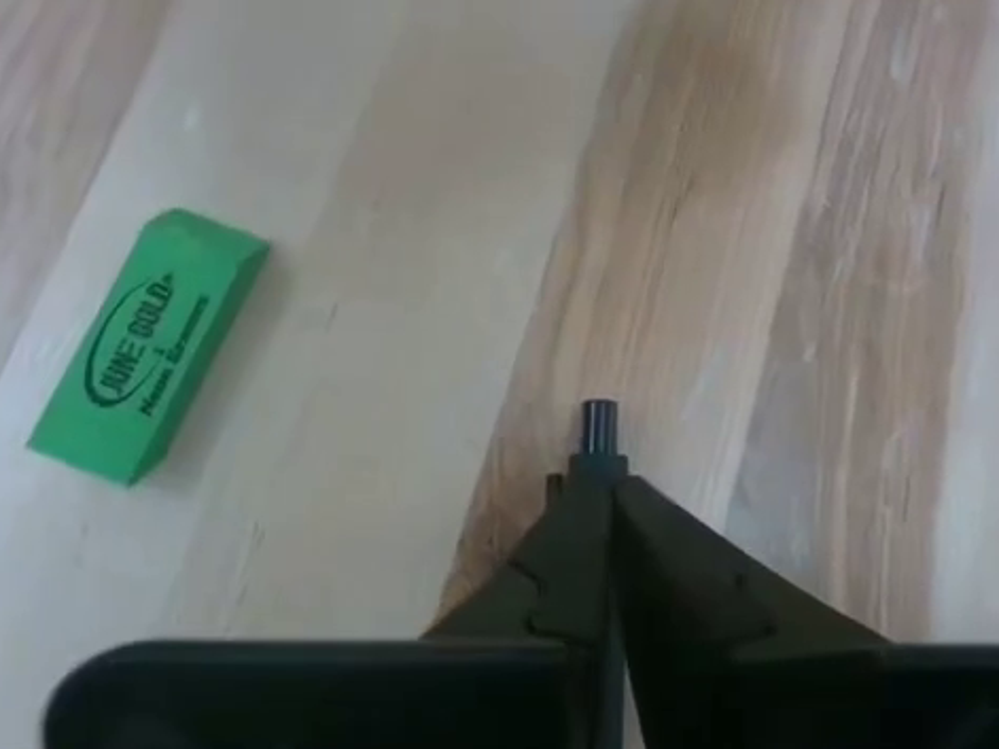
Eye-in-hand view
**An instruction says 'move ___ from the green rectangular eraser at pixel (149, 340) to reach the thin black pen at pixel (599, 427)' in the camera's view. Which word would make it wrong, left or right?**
left

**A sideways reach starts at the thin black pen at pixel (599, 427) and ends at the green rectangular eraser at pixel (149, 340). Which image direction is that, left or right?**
left

